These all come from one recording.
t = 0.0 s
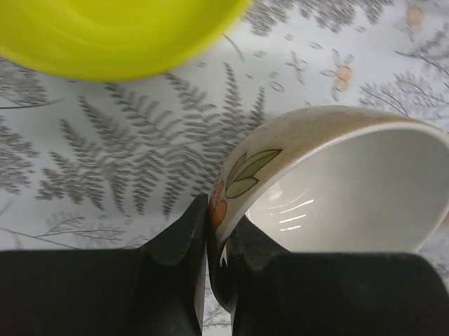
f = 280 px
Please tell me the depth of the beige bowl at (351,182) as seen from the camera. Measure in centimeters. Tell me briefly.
It's roughly 16.2cm from the lens.

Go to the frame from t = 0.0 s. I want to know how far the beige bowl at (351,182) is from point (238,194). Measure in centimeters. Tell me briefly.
Around 9.5cm, point to point.

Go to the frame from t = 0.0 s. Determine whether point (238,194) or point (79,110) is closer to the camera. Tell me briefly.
Point (238,194) sits closer.

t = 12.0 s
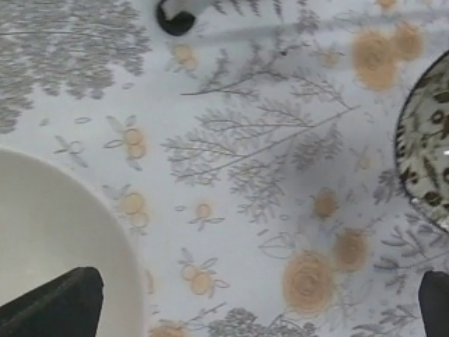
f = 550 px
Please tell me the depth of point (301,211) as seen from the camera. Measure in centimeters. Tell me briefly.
35.5cm, roughly.

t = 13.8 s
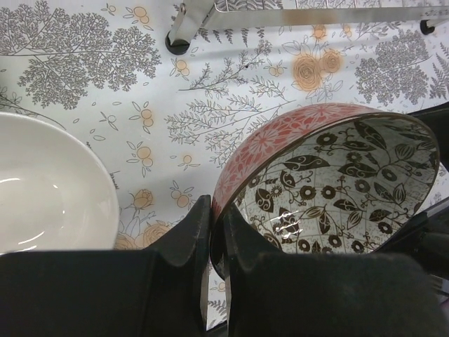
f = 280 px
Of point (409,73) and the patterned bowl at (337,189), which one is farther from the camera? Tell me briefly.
It would be point (409,73).

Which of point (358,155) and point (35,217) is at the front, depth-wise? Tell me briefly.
Going with point (358,155).

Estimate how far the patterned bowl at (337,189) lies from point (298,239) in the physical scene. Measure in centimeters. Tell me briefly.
I get 4.1cm.

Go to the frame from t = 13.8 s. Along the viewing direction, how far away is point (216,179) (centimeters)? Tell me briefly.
Approximately 28.7cm.

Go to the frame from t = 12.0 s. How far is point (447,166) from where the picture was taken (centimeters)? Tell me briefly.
28.5cm from the camera.

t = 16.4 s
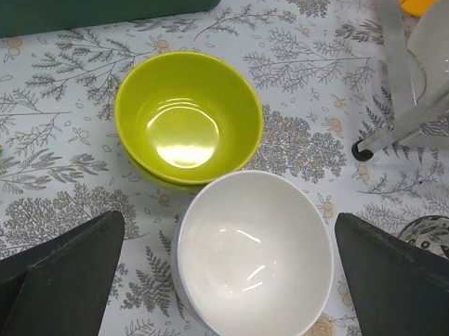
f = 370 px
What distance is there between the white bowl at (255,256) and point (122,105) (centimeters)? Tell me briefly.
Just about 15.7cm.

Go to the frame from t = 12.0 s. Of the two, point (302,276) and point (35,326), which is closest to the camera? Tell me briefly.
That's point (35,326).

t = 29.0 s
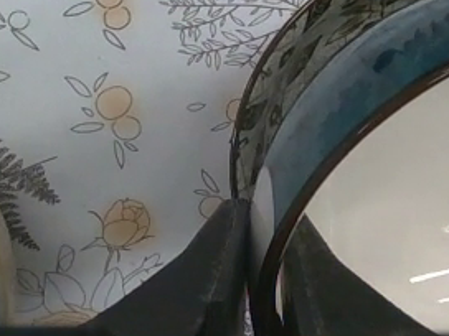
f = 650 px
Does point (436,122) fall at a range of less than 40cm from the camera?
Yes

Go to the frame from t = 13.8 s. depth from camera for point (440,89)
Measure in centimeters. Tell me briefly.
I'd say 41.7cm.

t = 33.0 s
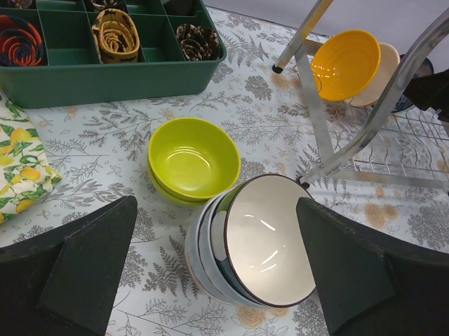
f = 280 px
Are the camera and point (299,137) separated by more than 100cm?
No

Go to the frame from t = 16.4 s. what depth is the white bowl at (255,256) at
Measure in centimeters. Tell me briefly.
Around 29.5cm.

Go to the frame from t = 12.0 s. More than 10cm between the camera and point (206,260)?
Yes

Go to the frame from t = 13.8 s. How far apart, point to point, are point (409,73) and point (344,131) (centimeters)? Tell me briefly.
Approximately 33.3cm.

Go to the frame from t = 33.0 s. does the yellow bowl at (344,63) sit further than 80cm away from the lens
No

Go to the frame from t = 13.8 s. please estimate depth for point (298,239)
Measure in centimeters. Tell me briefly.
Maybe 18.4cm.

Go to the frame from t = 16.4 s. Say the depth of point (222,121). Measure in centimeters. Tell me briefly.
Its depth is about 32.5cm.

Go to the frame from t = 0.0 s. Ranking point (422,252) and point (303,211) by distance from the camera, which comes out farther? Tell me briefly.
Point (422,252), by depth.

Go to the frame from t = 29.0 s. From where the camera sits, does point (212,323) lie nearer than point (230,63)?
Yes

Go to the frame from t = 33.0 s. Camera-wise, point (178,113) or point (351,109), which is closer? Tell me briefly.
I'd say point (178,113).

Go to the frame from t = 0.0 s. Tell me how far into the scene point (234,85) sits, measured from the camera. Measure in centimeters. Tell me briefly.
It's 17.3cm away.

